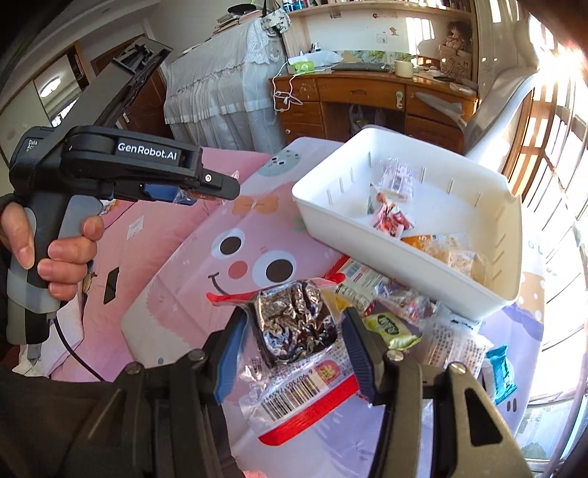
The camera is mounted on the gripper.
Operator: Which of the surface at (206, 146) and the surface at (361, 278) is at the greater distance from the camera?
Robot: The surface at (206, 146).
Operator: How much distance separates the camera from the surface at (126, 118)?
Robot: 208.7 cm.
Operator: Are the camera and the surface at (386, 161) more than 30 cm apart? Return a boolean.
Robot: True
